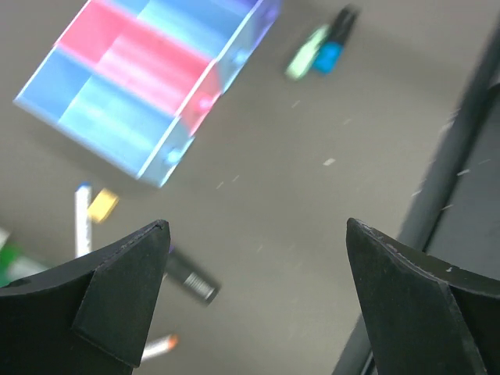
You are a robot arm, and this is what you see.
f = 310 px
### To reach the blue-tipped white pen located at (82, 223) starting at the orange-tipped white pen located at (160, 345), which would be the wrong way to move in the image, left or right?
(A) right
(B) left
(A)

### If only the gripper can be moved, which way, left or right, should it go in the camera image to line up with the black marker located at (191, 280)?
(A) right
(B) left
(B)

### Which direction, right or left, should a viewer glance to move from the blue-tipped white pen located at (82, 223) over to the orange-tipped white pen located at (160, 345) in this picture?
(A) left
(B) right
(B)

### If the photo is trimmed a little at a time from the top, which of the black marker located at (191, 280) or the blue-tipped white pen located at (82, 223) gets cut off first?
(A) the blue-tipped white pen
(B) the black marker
(A)

